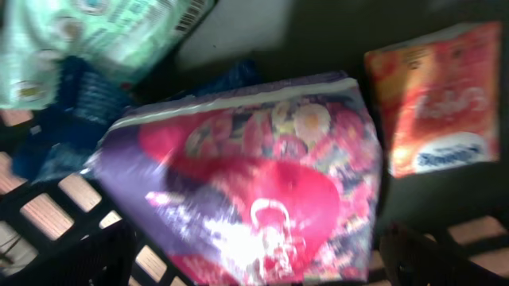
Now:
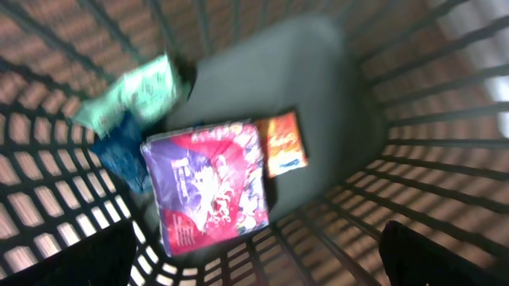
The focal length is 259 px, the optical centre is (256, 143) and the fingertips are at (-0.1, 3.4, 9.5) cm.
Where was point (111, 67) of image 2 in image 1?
out of view
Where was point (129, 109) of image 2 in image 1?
[70, 52]
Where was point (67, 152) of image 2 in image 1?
out of view
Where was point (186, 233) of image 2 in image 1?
[215, 276]
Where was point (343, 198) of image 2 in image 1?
out of view
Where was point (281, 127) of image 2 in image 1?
[450, 69]
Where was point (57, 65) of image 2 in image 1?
out of view
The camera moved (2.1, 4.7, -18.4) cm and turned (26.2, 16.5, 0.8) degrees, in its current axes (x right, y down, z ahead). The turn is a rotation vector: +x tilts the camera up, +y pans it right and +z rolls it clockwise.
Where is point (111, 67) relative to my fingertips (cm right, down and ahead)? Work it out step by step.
In image 1: out of view, so can't triangulate
Depth ≈ 23.8 cm
Right of the camera = (x - centre x) · depth / focal length = (111 - 256) · 23.8 / 259 = -13.3 cm
Down from the camera = (y - centre y) · depth / focal length = (67 - 143) · 23.8 / 259 = -7.0 cm
Offset = (right, down, depth) - fingertips = (-13.3, -7.0, 23.8) - (-0.1, 3.4, 9.5) = (-13.2, -10.4, 14.3) cm
Between the fingers? no
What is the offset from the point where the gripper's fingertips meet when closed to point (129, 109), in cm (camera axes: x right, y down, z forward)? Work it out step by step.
In image 1: (70, 52)
Lens distortion: small
Corrected for the turn = (70, 52) rotated by (-26.2, -16.5, -0.8) degrees = (-59, 170)
Disparity in x = -59 - 129 = -188 px
Pixels from centre = -59 - 256 = -315 px
Depth = (focal length · move right - pixels from centre · move ahead) / disparity = (259 · 2.1 - (-315) · (-18.4)) / (-188) = (543.9 - 5796) / (-188) = -5252.1 / (-188) = 27.9 cm
Right of the camera = (x - centre x) · depth / focal length = (129 - 256) · 27.9 / 259 = -13.7 cm
Down from the camera = (y - centre y) · depth / focal length = (109 - 143) · 27.9 / 259 = -3.7 cm
Offset = (right, down, depth) - fingertips = (-13.7, -3.7, 27.9) - (-0.1, 3.4, 9.5) = (-13.6, -7.1, 18.4) cm
Between the fingers? no
